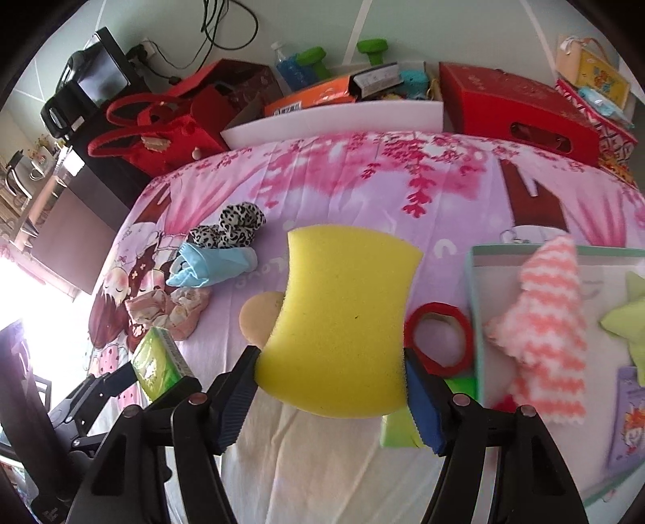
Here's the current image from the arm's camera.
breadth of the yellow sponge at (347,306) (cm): 6.0
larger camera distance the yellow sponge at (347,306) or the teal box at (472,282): teal box
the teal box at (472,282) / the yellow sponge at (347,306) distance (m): 0.105
